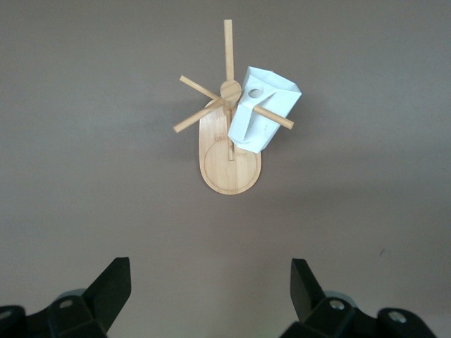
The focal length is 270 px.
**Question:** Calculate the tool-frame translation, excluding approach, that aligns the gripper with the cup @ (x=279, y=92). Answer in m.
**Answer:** 0.076 metres to the right, 0.147 metres up.

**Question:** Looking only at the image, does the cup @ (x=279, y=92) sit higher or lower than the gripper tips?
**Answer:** Higher.

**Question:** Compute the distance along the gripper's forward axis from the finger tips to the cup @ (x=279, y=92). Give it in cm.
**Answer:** 19.9 centimetres.

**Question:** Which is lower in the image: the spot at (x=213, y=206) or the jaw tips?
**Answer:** The jaw tips.

